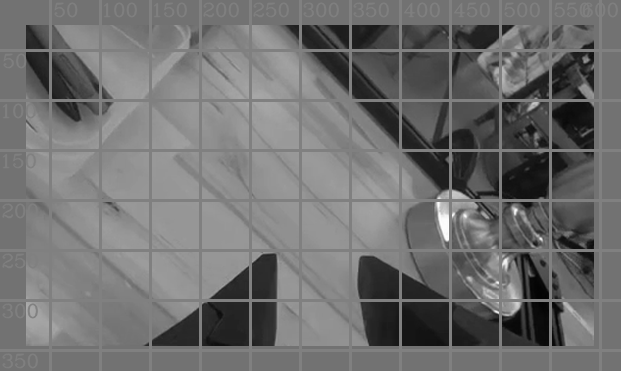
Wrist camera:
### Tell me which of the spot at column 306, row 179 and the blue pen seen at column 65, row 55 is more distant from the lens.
The spot at column 306, row 179.

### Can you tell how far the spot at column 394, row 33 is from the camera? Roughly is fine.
319 cm.

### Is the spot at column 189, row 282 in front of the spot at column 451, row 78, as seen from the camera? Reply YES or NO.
YES.

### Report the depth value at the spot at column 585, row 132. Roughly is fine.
299 cm.

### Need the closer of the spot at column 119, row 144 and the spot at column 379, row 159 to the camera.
The spot at column 119, row 144.

